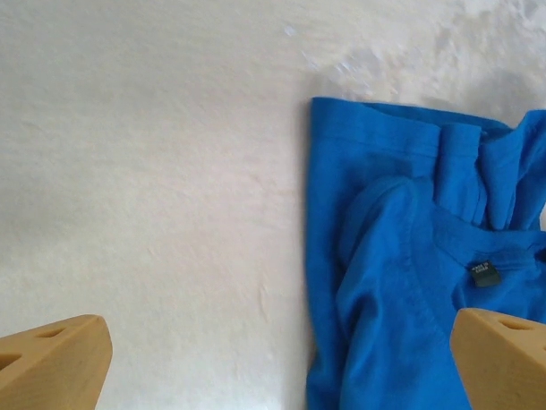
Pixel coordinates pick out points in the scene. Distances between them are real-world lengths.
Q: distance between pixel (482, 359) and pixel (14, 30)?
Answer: Roughly 0.168 m.
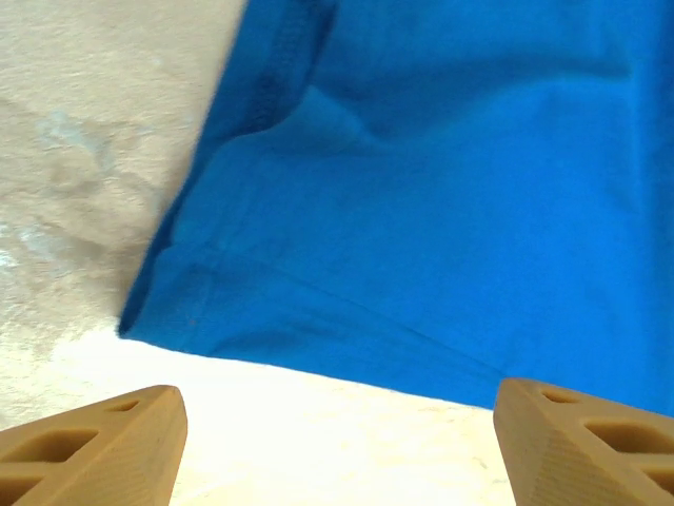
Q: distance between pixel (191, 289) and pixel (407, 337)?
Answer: Roughly 0.089 m.
